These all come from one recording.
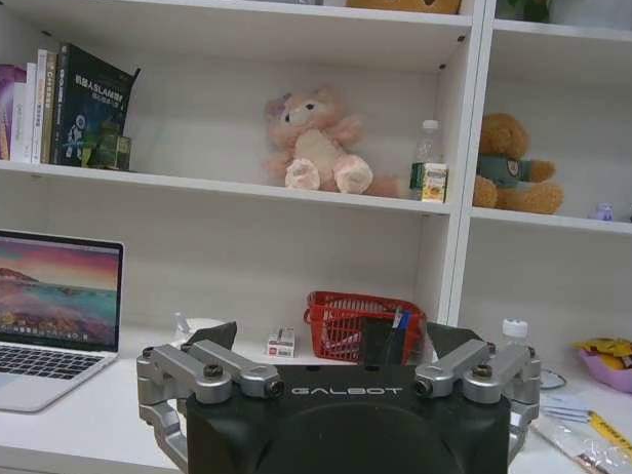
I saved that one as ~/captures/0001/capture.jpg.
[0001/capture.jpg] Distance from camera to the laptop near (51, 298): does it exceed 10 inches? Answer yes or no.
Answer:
yes
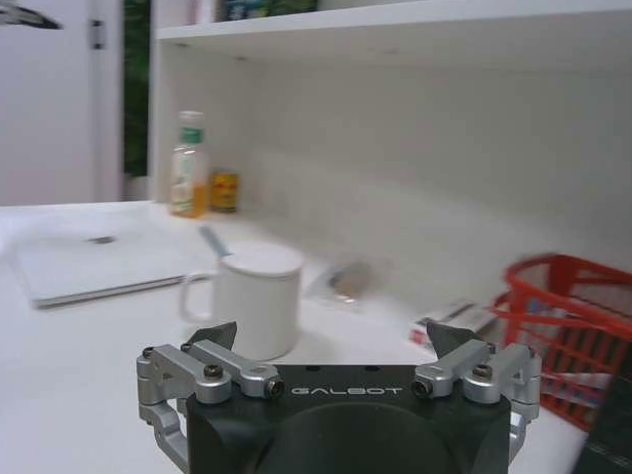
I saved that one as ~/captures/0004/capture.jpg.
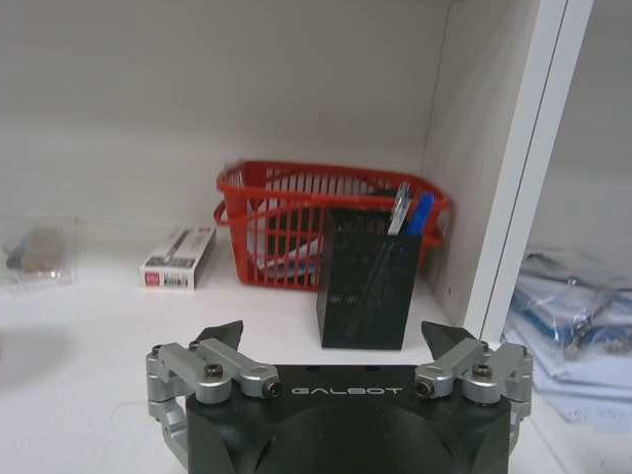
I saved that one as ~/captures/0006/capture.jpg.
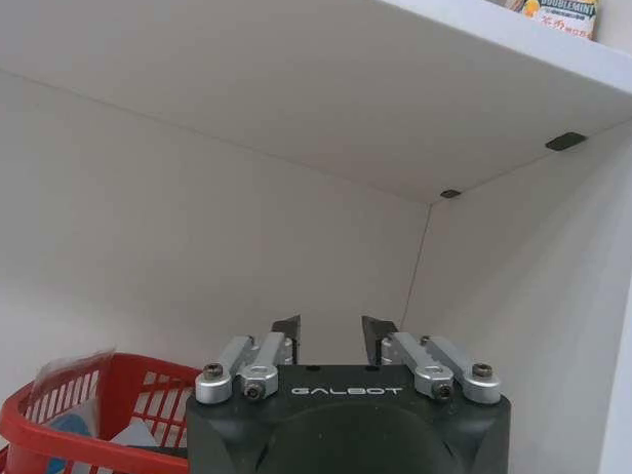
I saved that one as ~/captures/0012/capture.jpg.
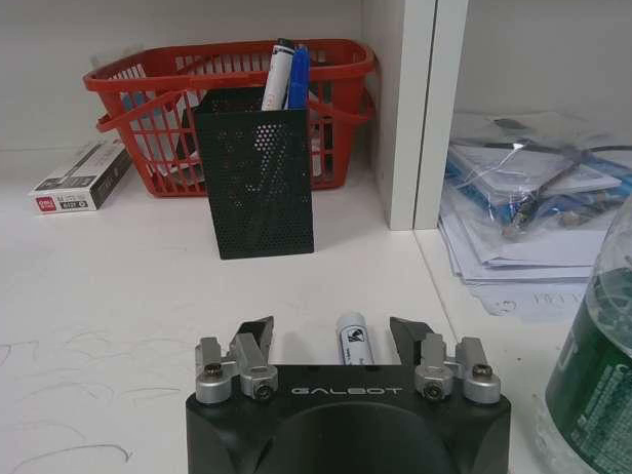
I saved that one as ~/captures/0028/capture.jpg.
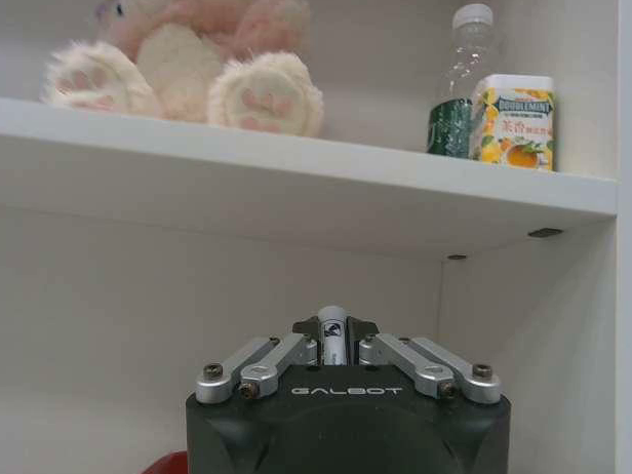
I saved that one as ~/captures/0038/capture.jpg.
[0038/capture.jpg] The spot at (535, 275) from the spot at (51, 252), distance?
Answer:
about 17.4 inches
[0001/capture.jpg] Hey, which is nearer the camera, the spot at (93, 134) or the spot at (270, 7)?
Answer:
the spot at (270, 7)
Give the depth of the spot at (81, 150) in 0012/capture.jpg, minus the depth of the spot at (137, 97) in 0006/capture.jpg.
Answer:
-6.6 inches
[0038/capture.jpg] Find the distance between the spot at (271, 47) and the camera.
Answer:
about 13.3 inches
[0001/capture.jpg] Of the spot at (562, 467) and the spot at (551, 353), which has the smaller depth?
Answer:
the spot at (562, 467)
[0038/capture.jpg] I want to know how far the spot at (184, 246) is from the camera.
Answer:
about 16.4 inches
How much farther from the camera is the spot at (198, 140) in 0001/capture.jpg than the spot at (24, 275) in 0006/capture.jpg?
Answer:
23.4 inches
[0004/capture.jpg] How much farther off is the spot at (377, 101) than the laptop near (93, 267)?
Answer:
about 7.2 inches
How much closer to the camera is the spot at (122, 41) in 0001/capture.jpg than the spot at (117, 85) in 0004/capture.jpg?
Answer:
42.0 inches
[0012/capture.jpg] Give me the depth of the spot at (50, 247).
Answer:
about 14.0 inches
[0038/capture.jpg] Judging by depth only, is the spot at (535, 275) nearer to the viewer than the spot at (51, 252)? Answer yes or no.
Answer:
yes
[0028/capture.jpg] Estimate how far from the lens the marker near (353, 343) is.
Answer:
about 8.3 inches
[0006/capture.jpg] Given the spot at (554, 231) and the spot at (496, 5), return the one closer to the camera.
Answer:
the spot at (496, 5)
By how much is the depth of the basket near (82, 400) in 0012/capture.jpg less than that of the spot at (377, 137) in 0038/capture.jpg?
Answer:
6.4 inches
